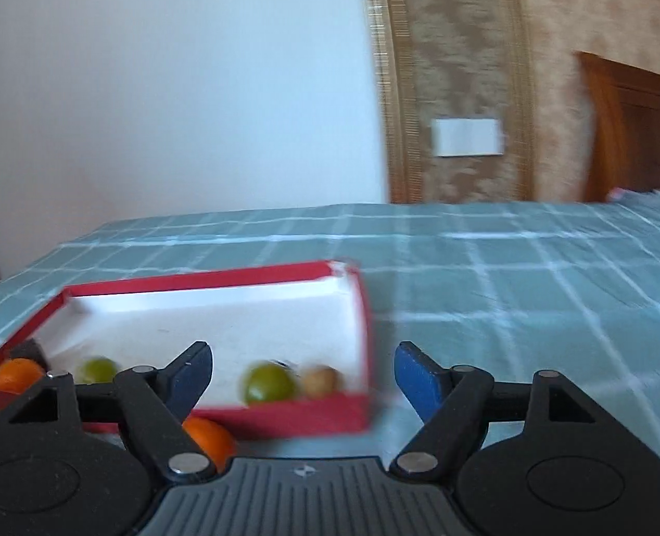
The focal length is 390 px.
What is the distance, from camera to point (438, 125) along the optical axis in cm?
82.6

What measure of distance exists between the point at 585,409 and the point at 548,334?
244 millimetres

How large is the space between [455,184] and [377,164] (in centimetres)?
19.6

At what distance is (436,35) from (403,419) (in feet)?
2.75

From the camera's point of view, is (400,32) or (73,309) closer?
(73,309)

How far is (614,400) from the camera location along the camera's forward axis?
0.648 feet

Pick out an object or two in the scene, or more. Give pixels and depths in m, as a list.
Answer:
- small tan fruit [320,380]: 0.228 m

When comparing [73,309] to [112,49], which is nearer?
[73,309]

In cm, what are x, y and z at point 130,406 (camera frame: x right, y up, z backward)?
(-4.1, -3.0, -7.1)

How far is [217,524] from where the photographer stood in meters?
0.04

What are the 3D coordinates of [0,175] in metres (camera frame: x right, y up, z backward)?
(-0.945, 0.262, -0.801)

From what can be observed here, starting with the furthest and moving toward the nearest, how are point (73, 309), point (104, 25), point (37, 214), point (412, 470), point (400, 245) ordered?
point (37, 214) → point (104, 25) → point (400, 245) → point (73, 309) → point (412, 470)

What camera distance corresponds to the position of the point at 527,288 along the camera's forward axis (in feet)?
1.15

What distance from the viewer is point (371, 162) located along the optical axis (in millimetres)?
927

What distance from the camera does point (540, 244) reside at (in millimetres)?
446

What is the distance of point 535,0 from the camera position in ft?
2.52

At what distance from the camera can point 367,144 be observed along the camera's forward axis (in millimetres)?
912

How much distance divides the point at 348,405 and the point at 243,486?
0.515 ft
